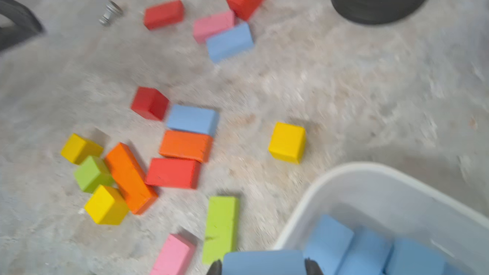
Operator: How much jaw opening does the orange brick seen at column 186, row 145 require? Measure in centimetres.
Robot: Best guess: 3 centimetres.
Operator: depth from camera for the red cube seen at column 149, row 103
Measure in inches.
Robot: Looks like 12 inches.
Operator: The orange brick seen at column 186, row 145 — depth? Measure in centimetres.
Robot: Approximately 30 centimetres.
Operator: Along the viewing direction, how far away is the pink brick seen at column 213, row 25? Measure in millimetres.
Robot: Roughly 355 millimetres.
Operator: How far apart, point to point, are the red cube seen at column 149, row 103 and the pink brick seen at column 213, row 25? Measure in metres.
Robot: Best guess: 0.14 metres.
